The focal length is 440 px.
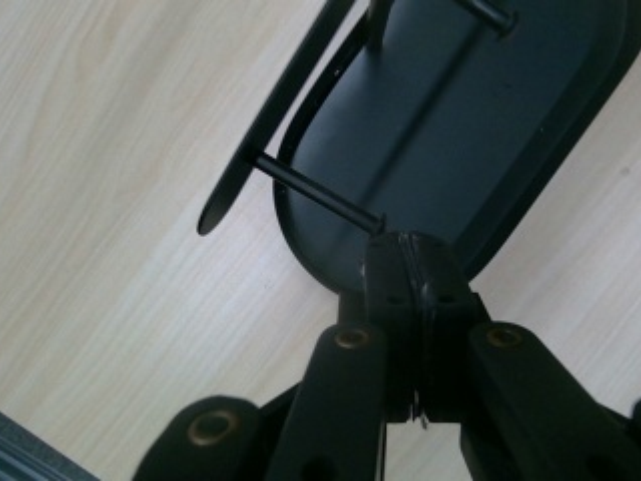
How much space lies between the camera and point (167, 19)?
0.30m

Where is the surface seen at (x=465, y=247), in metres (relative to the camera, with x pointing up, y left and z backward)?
(-0.005, -0.101, -0.293)

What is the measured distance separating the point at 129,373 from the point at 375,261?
284 mm

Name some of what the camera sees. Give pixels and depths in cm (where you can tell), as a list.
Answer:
- tray (527,151): 28.2 cm
- peg (315,189)

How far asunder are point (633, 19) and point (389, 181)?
192mm

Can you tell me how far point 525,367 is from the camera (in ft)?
0.20

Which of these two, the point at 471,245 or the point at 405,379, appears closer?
the point at 405,379

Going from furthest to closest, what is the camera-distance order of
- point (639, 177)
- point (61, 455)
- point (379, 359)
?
point (61, 455)
point (639, 177)
point (379, 359)

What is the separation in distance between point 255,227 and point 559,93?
225 mm

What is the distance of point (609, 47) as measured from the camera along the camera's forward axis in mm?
270

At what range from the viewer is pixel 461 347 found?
80 millimetres

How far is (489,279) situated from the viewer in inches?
11.57

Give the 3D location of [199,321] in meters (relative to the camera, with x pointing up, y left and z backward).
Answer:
(-0.057, 0.084, -0.315)

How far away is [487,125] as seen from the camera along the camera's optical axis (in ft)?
0.93

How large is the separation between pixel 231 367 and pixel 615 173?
301mm

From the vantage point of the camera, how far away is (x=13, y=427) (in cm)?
33.8

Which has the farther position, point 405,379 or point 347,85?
point 347,85

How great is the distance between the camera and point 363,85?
11.30 inches
